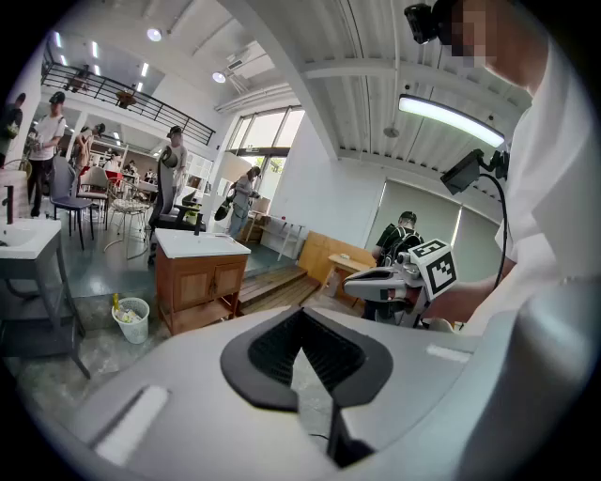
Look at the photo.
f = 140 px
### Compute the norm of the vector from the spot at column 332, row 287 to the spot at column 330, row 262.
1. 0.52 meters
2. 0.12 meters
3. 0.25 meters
1.

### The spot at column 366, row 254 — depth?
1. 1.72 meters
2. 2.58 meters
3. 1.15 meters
2.

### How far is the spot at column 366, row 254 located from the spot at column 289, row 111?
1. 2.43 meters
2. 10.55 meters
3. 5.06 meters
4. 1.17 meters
3.

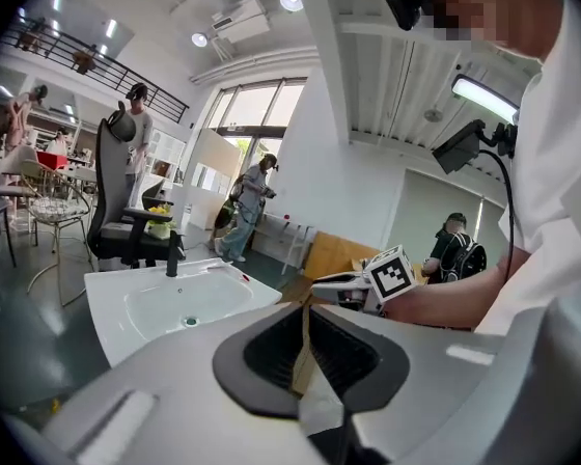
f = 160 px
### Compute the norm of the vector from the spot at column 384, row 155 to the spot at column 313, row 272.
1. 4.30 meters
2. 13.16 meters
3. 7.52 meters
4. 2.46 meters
4.

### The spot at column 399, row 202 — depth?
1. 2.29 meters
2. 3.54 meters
1.

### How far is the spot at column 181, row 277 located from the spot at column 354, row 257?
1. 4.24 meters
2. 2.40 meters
2.

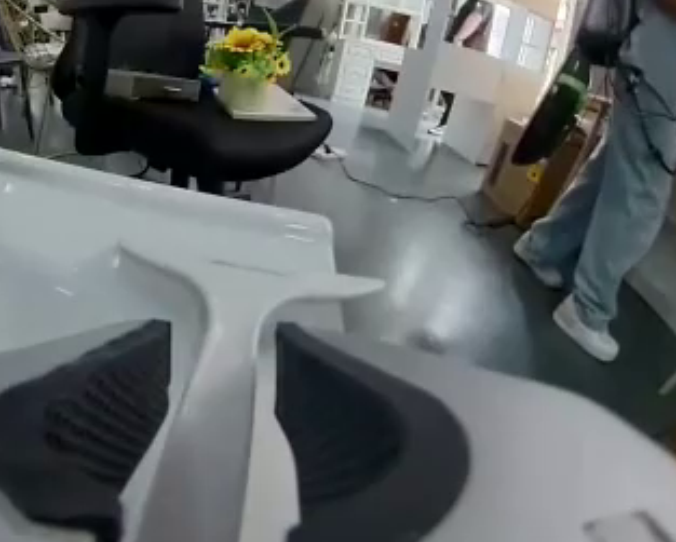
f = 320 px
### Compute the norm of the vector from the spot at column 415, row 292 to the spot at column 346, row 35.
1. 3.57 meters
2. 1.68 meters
1.

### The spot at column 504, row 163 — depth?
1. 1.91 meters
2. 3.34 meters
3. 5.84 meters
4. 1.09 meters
1.

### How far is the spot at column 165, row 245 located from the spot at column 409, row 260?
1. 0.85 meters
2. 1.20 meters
2.

